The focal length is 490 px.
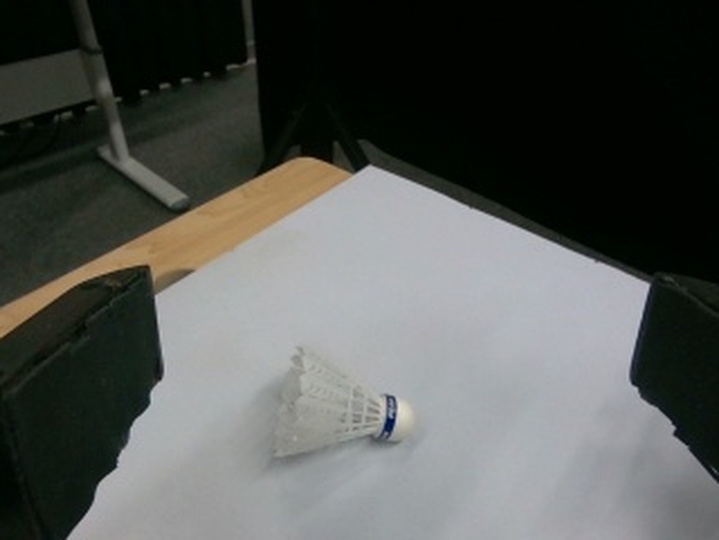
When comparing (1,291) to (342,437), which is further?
(1,291)

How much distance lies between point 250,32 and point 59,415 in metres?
2.796

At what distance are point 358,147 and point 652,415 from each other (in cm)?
128.9

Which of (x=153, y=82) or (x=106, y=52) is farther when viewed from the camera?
(x=153, y=82)

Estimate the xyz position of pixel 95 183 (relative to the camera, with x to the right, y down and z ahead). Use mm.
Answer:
(-895, -293, 1622)

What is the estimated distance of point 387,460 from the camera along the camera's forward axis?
283 millimetres

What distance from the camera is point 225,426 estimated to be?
0.958 feet

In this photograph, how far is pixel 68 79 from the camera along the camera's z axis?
148.0 centimetres

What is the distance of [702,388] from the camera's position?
0.252 ft

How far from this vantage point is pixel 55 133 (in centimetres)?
184.1

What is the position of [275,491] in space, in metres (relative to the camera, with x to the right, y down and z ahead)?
(-0.046, 0.121, 0.264)

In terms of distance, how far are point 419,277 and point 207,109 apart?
199.0cm

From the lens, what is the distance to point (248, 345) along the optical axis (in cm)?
34.0

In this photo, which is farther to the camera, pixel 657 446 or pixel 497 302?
pixel 497 302

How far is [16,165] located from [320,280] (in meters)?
1.781

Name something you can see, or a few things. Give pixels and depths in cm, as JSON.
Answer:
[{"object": "shuttlecock", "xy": [335, 408], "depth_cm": 26.0}]

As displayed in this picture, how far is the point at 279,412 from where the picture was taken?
0.977 feet

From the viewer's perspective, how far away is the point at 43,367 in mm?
60
